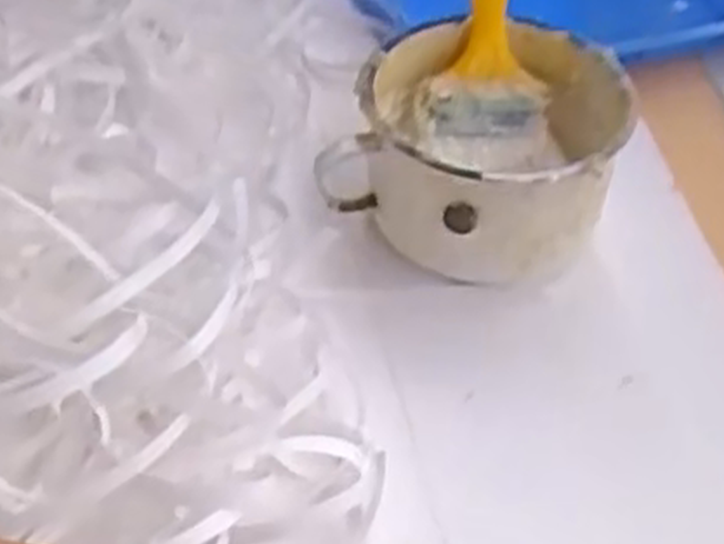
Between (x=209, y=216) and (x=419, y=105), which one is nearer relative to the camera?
(x=209, y=216)

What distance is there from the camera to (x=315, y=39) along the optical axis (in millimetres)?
789

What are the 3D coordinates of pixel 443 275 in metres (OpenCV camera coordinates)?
(0.046, 0.002, 0.636)

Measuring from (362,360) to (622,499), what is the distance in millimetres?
150

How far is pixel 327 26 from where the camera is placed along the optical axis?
783mm

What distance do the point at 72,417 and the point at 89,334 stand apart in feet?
0.268

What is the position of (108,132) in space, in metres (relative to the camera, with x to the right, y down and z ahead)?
(-0.144, -0.079, 0.657)

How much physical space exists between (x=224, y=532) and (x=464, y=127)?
297 millimetres

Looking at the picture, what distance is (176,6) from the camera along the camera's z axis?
30.62 inches

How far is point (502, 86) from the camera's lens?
0.638 metres

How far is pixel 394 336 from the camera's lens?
2.008 ft

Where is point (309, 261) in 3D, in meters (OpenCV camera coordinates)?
(-0.028, -0.006, 0.614)

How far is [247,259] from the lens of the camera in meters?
0.571

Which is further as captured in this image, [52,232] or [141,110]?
[141,110]

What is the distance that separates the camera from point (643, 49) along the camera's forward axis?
0.731 meters

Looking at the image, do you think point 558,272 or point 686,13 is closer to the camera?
point 558,272

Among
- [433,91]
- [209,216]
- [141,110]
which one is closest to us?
[209,216]

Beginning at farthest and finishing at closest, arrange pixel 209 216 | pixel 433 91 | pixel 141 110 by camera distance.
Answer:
pixel 141 110 > pixel 433 91 > pixel 209 216

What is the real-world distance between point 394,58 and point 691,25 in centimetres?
23.4

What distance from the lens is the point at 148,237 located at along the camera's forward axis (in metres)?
0.592

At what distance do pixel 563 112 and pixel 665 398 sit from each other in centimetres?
19.5

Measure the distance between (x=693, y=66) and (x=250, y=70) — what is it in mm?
299

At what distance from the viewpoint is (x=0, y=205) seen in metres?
0.591
